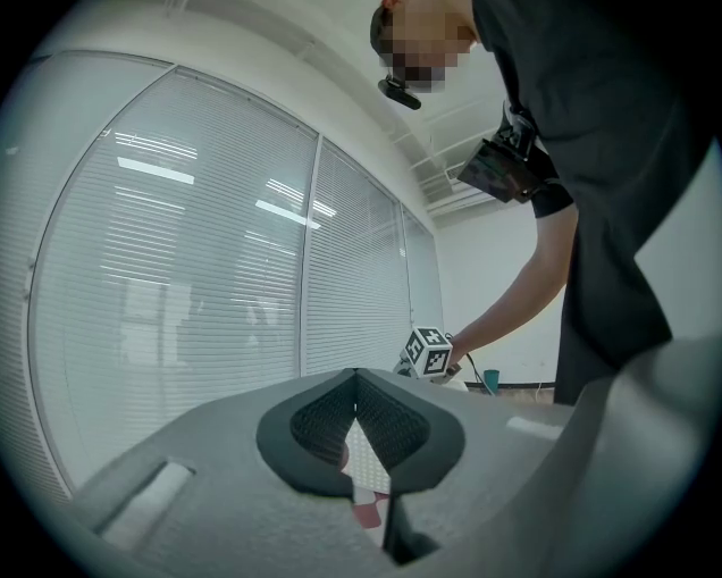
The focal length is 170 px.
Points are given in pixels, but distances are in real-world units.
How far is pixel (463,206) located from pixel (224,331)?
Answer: 3.13 meters.
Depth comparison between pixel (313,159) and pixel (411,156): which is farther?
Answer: Pixel (411,156).
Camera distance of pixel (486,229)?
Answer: 2.26 meters.
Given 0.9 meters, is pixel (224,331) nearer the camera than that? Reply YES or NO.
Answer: YES.
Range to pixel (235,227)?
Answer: 0.59 meters.
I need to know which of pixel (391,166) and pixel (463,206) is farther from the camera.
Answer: Pixel (463,206).
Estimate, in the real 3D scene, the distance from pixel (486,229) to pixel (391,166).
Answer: 1.75 meters.
